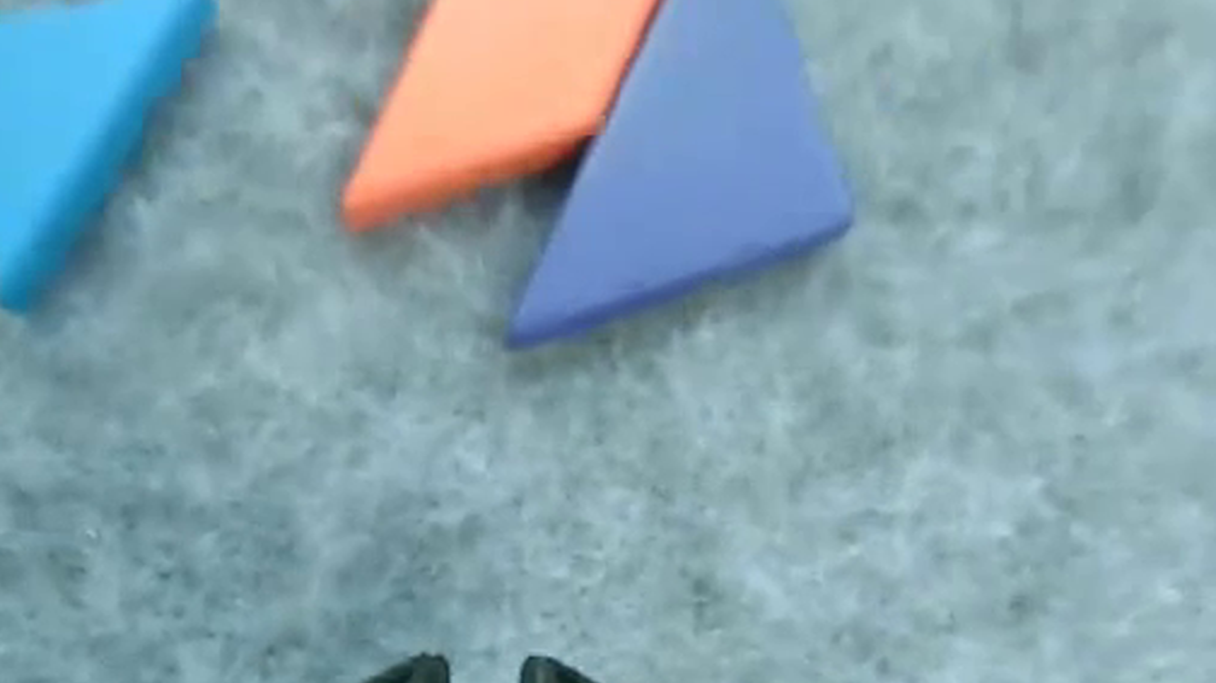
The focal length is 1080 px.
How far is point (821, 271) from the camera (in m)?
0.142
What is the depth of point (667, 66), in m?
0.136
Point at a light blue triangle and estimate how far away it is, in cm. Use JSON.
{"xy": [59, 85], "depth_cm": 13.5}
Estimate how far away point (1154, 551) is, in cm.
14.1
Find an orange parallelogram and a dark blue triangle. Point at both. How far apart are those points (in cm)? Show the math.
Orange parallelogram: at (529, 34), depth: about 13.5 cm
Dark blue triangle: at (712, 179), depth: about 13.4 cm
Difference across the image: about 2.9 cm
Depth difference = 13.5 - 13.4 = 0.1 cm
Distance = sqrt(difference across the image^2 + depth difference^2) = sqrt(2.9^2 + 0.1^2) = 2.9 cm
